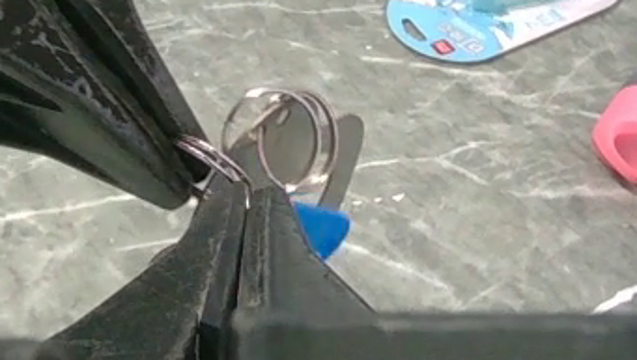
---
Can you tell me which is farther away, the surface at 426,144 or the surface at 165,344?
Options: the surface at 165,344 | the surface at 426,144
the surface at 426,144
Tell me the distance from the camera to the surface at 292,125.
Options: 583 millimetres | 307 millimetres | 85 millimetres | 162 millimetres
162 millimetres
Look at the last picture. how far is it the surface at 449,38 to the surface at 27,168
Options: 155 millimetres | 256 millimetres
256 millimetres
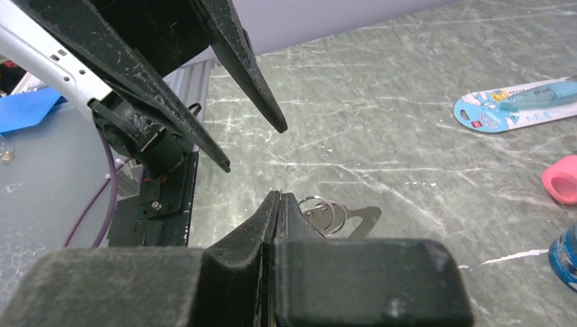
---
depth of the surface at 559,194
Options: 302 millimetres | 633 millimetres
302 millimetres
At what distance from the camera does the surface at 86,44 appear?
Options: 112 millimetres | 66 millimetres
112 millimetres
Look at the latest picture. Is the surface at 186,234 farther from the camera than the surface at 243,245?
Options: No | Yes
Yes
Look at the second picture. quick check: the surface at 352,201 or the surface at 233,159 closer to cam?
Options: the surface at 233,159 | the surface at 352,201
the surface at 352,201
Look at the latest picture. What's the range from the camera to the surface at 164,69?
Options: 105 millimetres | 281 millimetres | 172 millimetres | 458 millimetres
172 millimetres
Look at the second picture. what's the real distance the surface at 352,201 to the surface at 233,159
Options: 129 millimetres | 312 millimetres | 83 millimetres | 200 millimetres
200 millimetres
